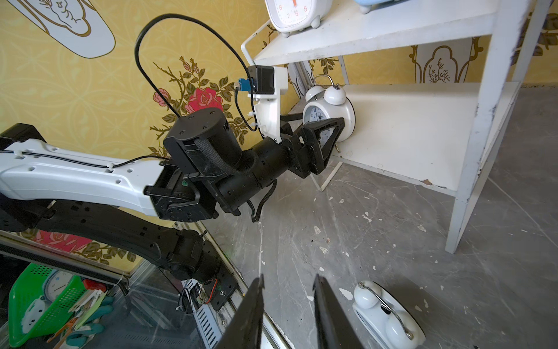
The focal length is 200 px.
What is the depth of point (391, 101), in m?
0.370
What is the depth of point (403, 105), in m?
0.351
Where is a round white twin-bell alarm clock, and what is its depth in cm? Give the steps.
Pixel: (328, 104)
Edges: (306, 93), (354, 120)
Apparent size = √((354 − 306)² + (120 − 93)²) = 55 px
True size ≈ 9.3 cm
Depth = focal length × true size / apparent size = 200 × 9.3 / 55 = 33.8 cm
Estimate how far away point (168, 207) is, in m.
0.243
